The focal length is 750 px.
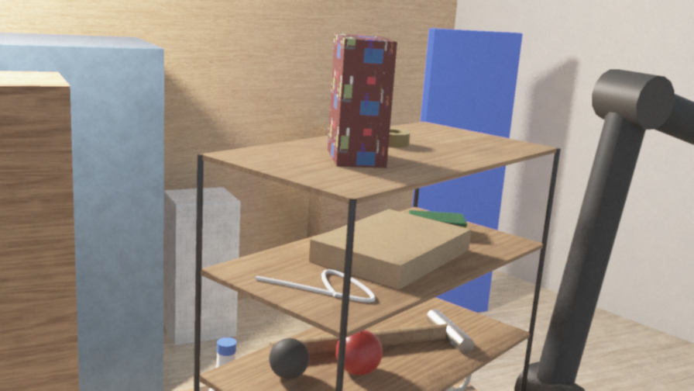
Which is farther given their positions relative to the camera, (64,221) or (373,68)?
(64,221)

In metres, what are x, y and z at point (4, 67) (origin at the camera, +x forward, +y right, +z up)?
(2.586, -1.189, 0.445)

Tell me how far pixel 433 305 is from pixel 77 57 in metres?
1.890

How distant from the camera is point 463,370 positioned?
1.104 meters

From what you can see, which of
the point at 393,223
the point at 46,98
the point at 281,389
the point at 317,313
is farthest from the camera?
the point at 46,98

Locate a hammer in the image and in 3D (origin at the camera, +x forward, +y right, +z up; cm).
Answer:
[402,336], at (115.8, 8.6, -21.8)

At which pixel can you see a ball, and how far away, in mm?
[289,358], 1016 mm

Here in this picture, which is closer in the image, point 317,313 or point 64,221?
point 317,313

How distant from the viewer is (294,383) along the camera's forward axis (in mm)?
1034

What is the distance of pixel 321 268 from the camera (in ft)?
3.375

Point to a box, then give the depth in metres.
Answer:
(361, 100), 0.919 metres

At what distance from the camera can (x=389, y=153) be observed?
1.039 metres

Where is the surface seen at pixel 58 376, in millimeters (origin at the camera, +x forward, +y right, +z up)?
(2187, -846, -530)

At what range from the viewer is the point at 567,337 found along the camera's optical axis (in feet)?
4.110

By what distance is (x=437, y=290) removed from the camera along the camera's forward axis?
981 mm

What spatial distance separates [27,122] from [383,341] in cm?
128.5

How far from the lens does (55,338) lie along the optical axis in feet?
7.064

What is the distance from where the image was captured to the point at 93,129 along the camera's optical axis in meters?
2.774

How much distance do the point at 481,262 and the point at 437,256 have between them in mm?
85

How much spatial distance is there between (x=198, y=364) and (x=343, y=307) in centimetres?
30.6
